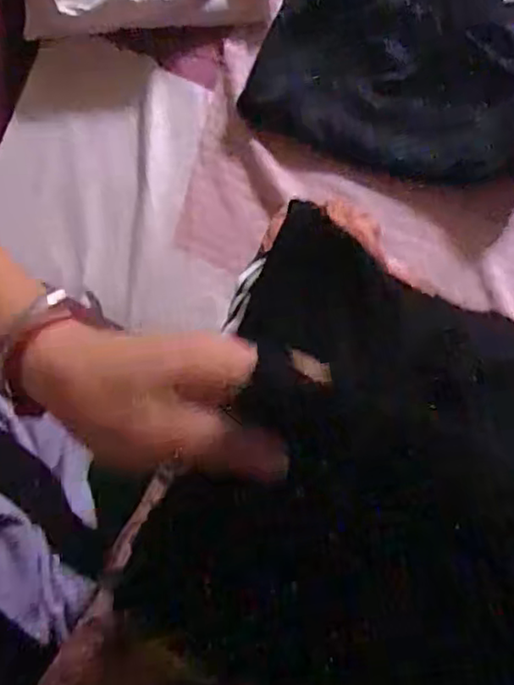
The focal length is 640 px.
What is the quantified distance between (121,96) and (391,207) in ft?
0.947

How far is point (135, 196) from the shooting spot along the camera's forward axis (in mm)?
607

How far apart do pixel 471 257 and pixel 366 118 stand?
166 mm

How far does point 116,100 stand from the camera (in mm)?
613

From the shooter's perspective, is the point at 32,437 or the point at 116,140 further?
the point at 116,140

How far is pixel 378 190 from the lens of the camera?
0.600 metres

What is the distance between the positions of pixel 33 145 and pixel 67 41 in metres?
0.113

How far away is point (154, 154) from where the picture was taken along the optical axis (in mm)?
610

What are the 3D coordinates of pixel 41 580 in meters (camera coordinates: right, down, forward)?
(-0.137, 0.148, 0.445)

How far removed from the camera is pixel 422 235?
1.945 ft

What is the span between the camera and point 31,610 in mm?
435

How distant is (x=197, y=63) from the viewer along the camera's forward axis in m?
0.611

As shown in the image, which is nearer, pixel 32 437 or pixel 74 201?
pixel 32 437

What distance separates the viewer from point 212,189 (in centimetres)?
60.2

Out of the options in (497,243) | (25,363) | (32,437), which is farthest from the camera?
(497,243)

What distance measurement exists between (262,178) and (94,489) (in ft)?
1.008

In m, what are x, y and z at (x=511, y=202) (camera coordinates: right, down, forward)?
(0.243, -0.133, 0.598)

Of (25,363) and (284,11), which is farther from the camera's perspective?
(284,11)

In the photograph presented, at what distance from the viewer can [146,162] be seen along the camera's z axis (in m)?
0.609

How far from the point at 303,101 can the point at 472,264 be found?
22.5 centimetres

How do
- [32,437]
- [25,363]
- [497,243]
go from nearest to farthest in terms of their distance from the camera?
[25,363] < [32,437] < [497,243]

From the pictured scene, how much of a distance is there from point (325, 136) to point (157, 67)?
185 millimetres

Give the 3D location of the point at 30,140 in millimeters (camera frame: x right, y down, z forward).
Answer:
(-219, -196, 601)
